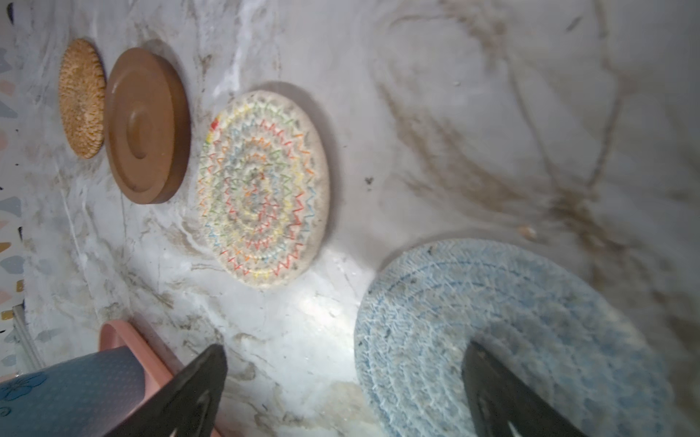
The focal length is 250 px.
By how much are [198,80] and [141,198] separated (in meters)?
0.10

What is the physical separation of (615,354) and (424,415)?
0.07m

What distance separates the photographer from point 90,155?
25.1cm

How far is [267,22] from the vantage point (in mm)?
136

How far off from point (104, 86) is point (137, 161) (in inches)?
3.77

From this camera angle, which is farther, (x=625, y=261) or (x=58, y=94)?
(x=58, y=94)

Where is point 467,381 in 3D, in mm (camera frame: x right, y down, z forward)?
(46, 58, 91)

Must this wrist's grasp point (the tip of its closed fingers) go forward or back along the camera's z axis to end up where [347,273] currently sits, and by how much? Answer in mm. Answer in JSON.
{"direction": "forward", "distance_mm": 32}

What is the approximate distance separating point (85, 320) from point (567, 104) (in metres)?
0.49

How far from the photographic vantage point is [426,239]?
0.347ft

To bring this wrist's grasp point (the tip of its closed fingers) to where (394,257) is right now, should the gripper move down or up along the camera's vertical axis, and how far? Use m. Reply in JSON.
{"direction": "up", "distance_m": 0.033}

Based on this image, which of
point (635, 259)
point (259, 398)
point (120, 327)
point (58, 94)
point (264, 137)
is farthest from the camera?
point (58, 94)

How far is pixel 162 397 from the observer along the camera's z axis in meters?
0.07

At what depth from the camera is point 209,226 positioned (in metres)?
0.17

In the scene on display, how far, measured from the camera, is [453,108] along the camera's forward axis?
0.10m

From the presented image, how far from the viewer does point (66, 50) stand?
0.827ft

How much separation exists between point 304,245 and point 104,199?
264mm

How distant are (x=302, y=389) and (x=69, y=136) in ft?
1.14

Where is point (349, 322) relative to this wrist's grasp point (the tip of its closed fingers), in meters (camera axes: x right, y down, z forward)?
(0.003, 0.001, 0.034)

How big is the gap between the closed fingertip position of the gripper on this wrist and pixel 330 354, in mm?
47

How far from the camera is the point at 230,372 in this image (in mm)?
180

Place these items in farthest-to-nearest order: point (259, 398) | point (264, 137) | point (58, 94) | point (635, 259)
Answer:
1. point (58, 94)
2. point (259, 398)
3. point (264, 137)
4. point (635, 259)

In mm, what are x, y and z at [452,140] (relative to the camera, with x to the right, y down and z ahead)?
(43, -28, 98)

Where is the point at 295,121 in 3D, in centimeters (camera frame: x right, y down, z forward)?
(-2.5, -4.4, 12.2)

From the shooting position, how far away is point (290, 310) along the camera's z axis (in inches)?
5.79

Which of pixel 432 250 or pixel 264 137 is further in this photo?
pixel 264 137

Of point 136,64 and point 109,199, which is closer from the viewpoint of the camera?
point 136,64
